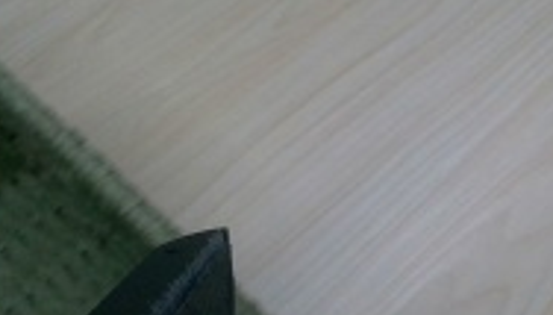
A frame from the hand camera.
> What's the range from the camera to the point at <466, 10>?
About 34.9 centimeters
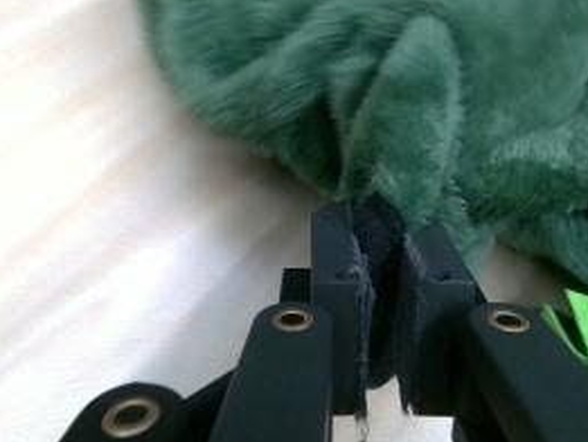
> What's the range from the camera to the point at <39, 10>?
About 19.2 centimeters
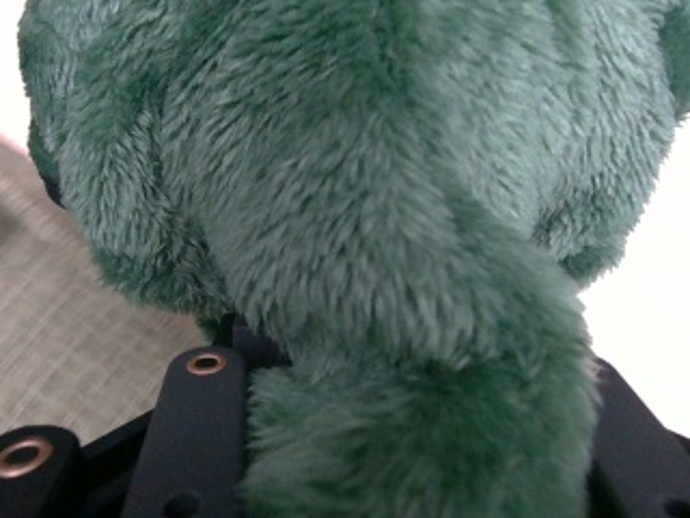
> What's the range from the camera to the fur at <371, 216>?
About 6.5 centimeters
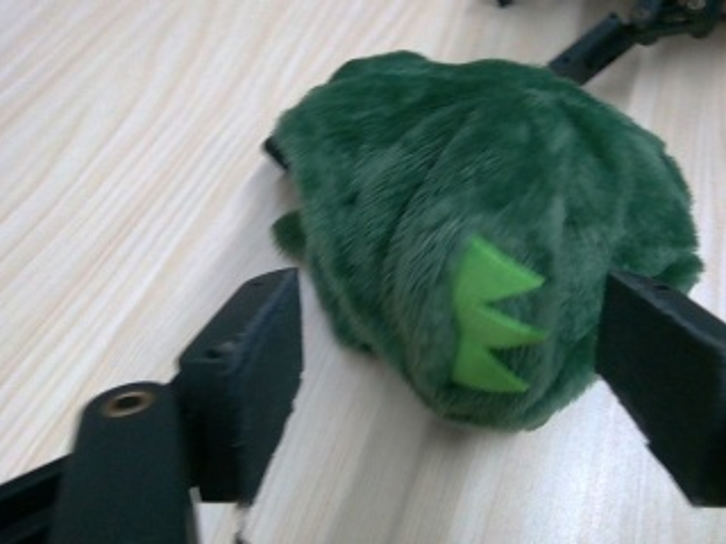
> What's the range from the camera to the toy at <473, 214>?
About 12.6 centimeters
